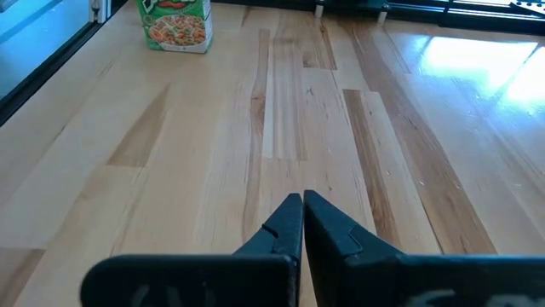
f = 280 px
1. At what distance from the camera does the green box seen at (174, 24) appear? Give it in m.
About 0.317 meters.
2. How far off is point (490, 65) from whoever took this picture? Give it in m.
About 0.396 meters.
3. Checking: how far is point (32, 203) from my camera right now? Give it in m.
About 0.194 meters.
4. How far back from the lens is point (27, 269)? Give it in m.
About 0.166 meters.
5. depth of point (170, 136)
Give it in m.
About 0.249 meters.
